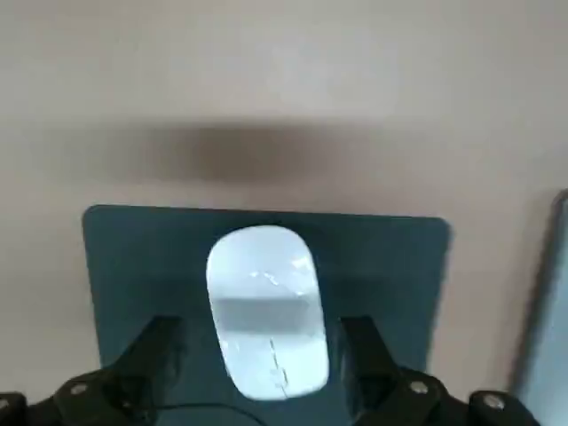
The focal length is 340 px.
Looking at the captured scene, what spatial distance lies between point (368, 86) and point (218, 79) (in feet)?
0.248

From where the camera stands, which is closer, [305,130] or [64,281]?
[305,130]

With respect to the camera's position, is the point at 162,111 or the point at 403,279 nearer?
the point at 162,111

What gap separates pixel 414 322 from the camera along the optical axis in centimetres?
20.9

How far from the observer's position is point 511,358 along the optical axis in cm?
21.7

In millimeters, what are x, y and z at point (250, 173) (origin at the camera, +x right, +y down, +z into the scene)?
(-19, -23, 184)

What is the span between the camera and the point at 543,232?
194 mm

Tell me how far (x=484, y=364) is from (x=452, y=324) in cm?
3.9

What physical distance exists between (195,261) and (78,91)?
0.107 m

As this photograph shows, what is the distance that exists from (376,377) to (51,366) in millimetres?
220

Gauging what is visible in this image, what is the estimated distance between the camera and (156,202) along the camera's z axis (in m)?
0.189

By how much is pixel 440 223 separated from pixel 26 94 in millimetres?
229

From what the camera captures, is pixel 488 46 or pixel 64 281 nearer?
pixel 488 46

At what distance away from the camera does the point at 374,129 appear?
0.178 metres

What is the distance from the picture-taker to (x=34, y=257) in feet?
0.647

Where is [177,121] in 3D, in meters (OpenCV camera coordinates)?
(-0.056, -0.049, 0.177)

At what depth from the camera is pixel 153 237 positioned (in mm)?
194

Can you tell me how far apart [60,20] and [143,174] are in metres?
0.081

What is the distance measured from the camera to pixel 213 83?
172mm

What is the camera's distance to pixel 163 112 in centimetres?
17.6

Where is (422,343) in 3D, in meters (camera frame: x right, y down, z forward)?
(0.085, 0.079, 0.213)
